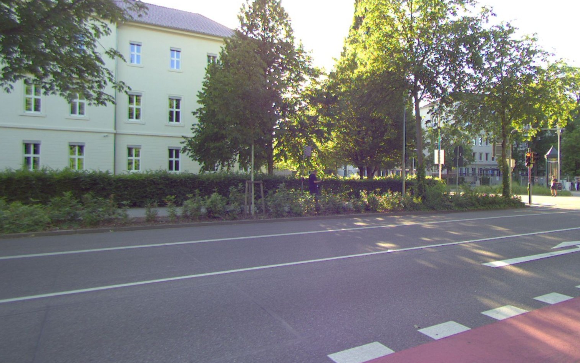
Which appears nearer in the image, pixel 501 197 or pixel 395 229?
pixel 395 229

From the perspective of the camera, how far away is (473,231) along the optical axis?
374 inches

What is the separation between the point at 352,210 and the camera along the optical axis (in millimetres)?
15244

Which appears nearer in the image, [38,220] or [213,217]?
[38,220]

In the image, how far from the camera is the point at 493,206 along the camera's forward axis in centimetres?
1838

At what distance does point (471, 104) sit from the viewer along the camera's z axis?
19.9m

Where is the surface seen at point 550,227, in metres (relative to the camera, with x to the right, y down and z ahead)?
(7.17, 1.23, 9.88)

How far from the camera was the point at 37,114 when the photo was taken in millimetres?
28130

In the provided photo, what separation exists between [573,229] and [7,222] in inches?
581

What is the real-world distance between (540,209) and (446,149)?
45514 mm

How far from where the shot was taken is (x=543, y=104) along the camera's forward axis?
19.3 metres

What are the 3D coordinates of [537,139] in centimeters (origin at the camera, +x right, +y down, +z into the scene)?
(4568, -738, 6587)

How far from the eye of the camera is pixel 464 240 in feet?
26.8

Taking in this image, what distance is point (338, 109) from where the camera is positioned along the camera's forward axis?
74.7 ft

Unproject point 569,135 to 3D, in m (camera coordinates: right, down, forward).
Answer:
(39.84, -6.17, 50.53)

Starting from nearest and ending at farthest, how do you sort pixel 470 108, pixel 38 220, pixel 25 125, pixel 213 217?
pixel 38 220, pixel 213 217, pixel 470 108, pixel 25 125

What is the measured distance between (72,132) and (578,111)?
213 feet

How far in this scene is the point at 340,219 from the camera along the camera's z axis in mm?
12822

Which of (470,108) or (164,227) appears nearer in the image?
(164,227)

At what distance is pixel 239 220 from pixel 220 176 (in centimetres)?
660

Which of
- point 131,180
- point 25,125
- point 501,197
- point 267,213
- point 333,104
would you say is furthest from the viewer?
point 25,125

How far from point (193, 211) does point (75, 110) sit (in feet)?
70.5

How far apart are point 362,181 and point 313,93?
19.6ft
